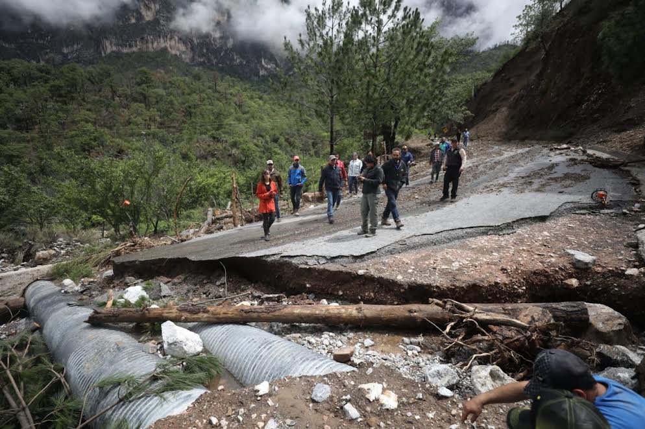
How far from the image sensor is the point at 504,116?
23234 millimetres

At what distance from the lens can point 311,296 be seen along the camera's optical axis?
13.7ft

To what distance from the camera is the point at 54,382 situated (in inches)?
121

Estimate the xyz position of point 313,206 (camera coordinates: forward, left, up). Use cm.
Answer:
(1071, 35, 30)

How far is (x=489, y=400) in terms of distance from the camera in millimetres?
1552

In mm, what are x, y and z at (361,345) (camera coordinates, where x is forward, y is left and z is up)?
(3029, -402, -1367)

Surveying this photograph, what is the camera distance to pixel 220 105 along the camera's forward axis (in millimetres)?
59250

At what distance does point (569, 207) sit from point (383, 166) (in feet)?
10.6

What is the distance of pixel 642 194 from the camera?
5.14 meters

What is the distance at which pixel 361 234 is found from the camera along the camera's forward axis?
5.23 metres

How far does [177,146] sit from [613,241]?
4334 cm

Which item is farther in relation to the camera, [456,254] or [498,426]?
[456,254]

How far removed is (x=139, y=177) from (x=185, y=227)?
291 centimetres

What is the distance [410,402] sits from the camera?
6.77 ft

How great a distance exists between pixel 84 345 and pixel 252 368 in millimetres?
2123

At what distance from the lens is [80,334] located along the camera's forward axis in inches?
139

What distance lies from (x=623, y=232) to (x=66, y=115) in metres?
64.7

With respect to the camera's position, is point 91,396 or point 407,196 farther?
point 407,196

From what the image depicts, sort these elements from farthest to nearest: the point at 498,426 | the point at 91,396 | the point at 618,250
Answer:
the point at 618,250 > the point at 91,396 > the point at 498,426

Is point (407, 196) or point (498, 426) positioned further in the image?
point (407, 196)

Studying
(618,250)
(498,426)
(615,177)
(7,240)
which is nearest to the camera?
(498,426)

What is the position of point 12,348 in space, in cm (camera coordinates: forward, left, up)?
(310, 329, -143)

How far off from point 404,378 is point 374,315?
0.88 meters
